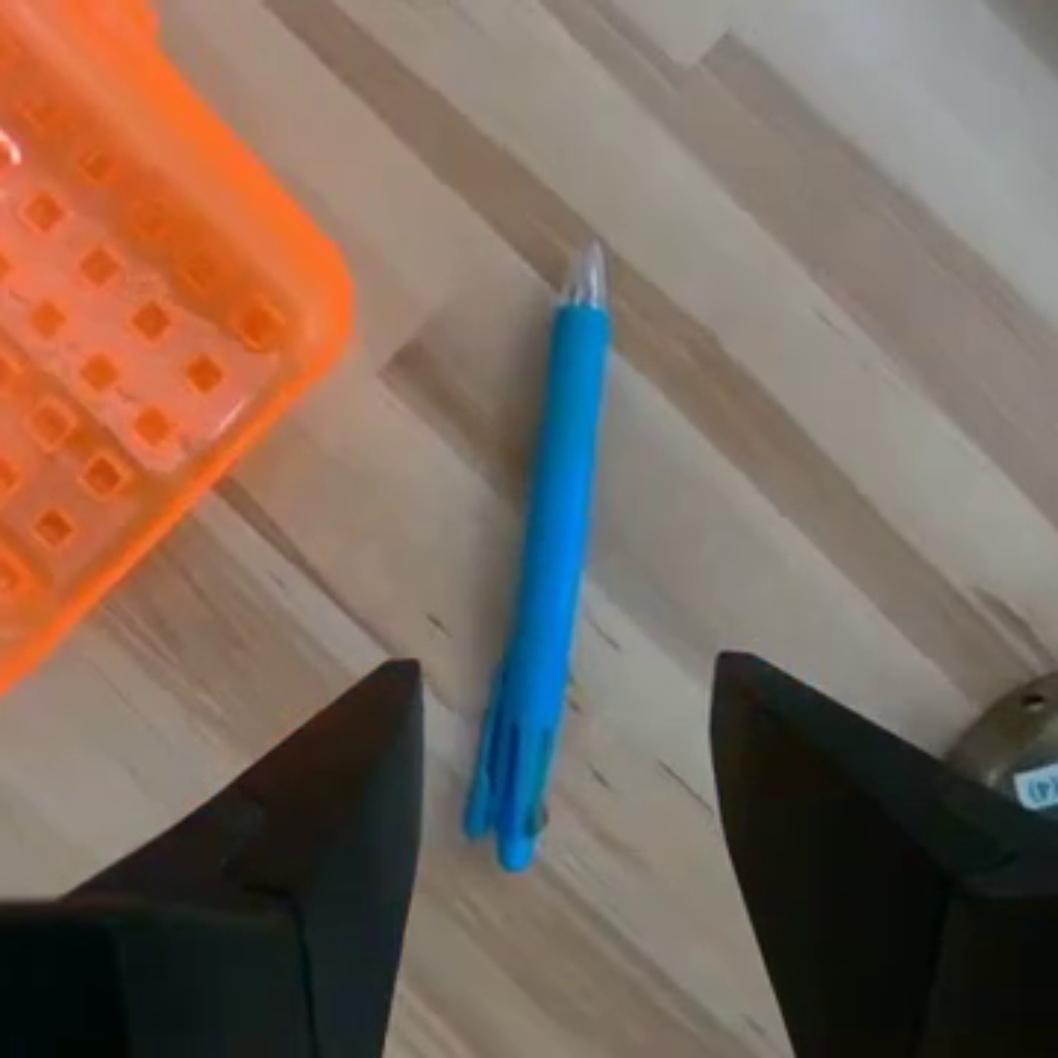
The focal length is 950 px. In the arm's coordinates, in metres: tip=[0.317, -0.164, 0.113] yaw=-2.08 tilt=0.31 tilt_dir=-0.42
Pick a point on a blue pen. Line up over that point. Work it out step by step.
Blue pen: pixel (536, 556)
Where the gripper would land: (532, 590)
Error right in the image ~ 0.000 m
Error up in the image ~ 0.008 m
Image right, in the arm's axes = (cos(yaw), sin(yaw)) = (cos(-2.08), sin(-2.08)) = (-0.487, -0.873)
Image up, in the arm's axes = (-sin(yaw), cos(yaw)) = (0.873, -0.487)
Move = error right * image right + error up * image up = 0.000 * (-0.487, -0.873) + 0.008 * (0.873, -0.487) = (0.007, -0.004) m
New position = tip + move = (0.317, -0.164) + (0.007, -0.004) = (0.324, -0.168) m
Length of the move = sqrt(0.007**2 + (-0.004)**2) = 0.008 m
Lined up before moving (within 0.02 m)? 0.008 < 0.02, so yes
